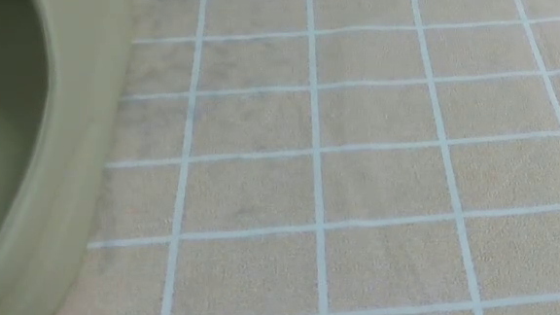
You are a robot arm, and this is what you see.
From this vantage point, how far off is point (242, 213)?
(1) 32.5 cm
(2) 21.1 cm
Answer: (1) 32.5 cm
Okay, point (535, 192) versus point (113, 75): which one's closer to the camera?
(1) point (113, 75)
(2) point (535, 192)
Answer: (2) point (535, 192)
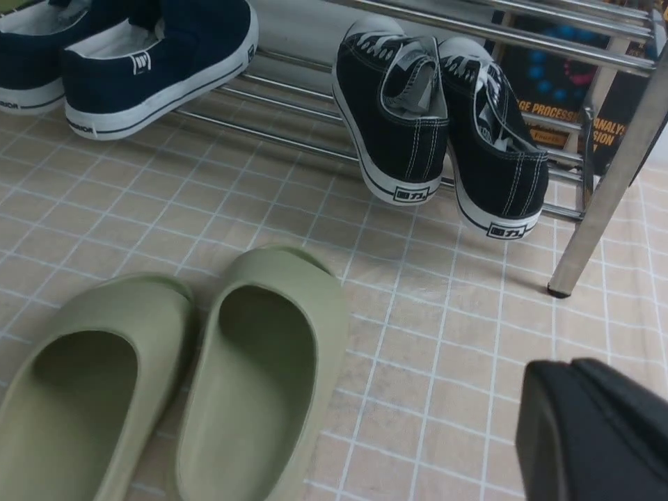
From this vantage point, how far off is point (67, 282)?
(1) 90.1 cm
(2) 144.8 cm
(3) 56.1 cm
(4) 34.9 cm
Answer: (3) 56.1 cm
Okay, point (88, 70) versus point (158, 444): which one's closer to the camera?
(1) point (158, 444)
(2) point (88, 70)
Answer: (1) point (158, 444)
